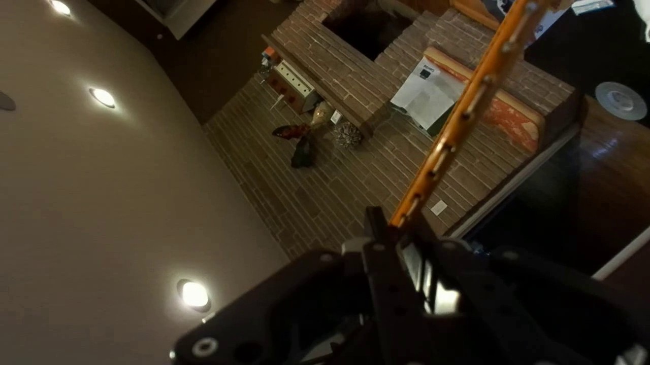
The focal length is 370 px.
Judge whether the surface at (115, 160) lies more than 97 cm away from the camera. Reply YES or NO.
YES

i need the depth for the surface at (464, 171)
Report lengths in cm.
approximately 298 cm

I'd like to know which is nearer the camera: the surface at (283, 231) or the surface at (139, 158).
the surface at (139, 158)

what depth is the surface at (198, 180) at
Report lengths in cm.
approximately 301 cm

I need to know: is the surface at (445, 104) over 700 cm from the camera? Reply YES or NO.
NO

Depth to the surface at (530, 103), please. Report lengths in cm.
approximately 257 cm

